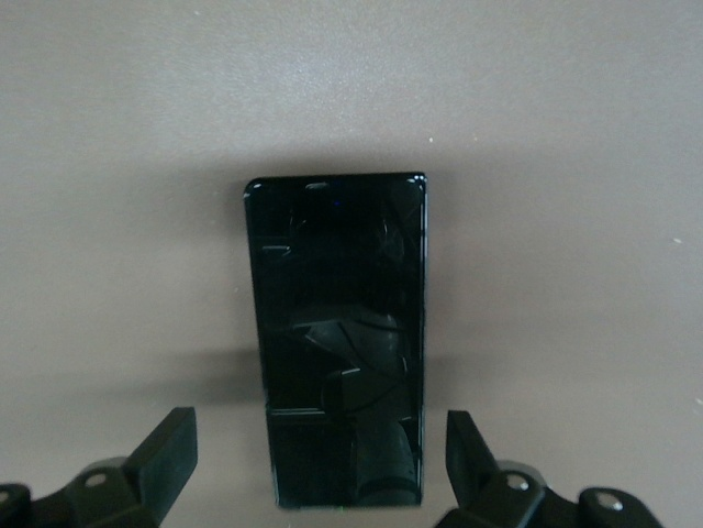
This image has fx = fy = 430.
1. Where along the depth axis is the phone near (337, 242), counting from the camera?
6.4 in, roughly.
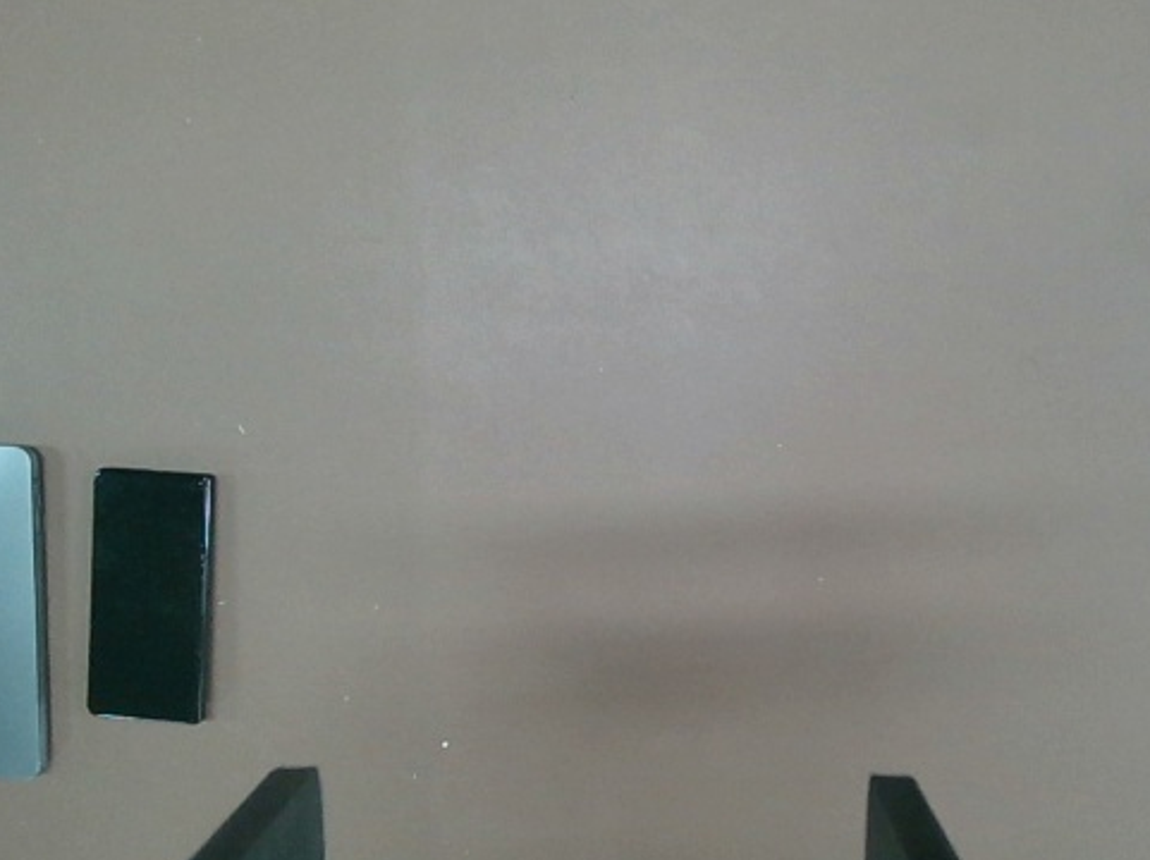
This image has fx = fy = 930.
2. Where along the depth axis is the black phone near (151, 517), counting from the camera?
22.3 in, roughly.
